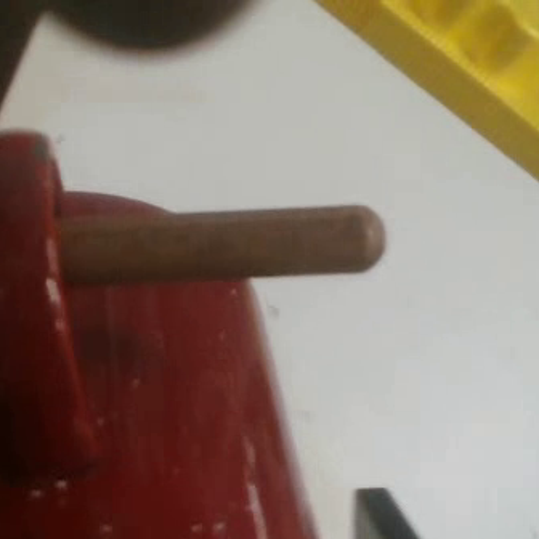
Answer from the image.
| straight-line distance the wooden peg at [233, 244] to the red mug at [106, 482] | 3.6 centimeters. |
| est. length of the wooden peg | 4.3 centimeters. |
